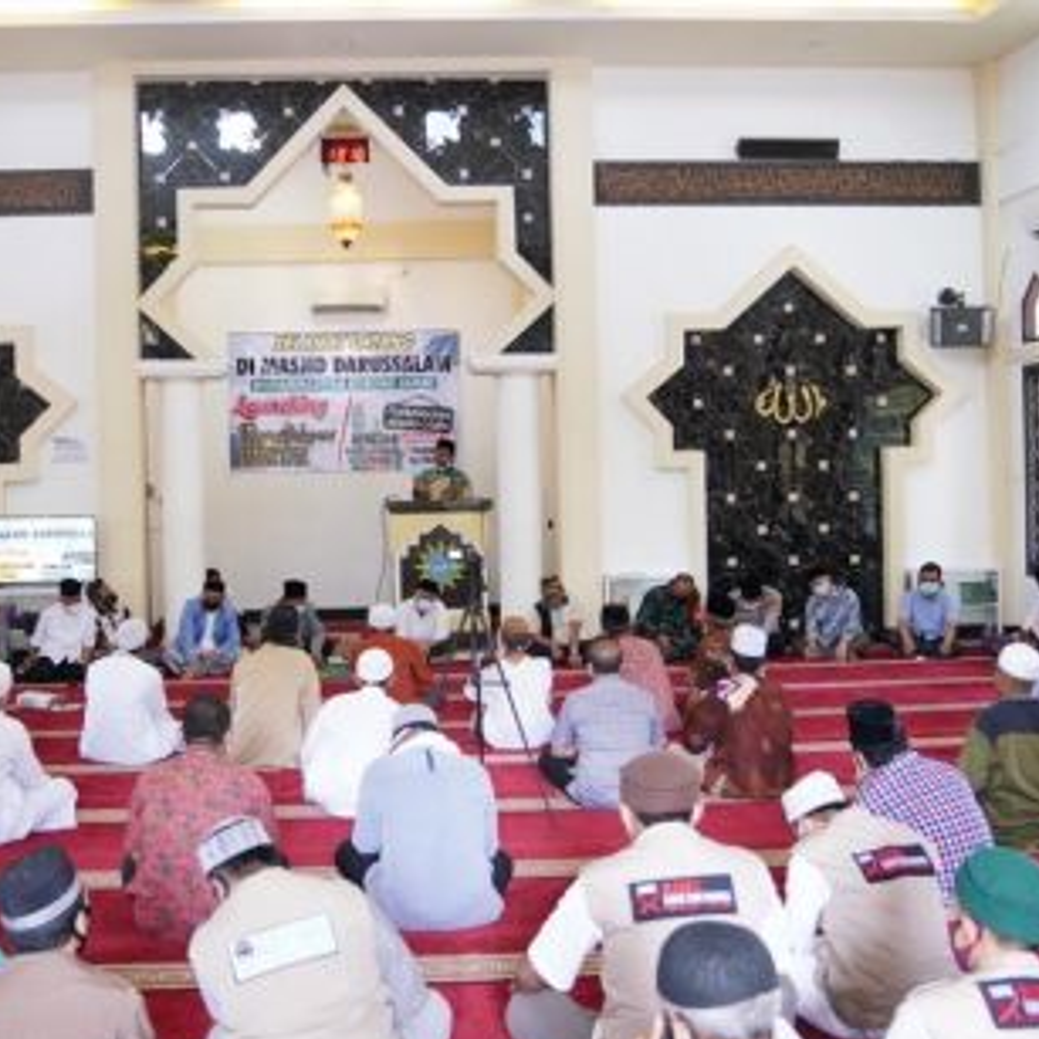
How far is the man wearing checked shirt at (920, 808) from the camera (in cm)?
310.9
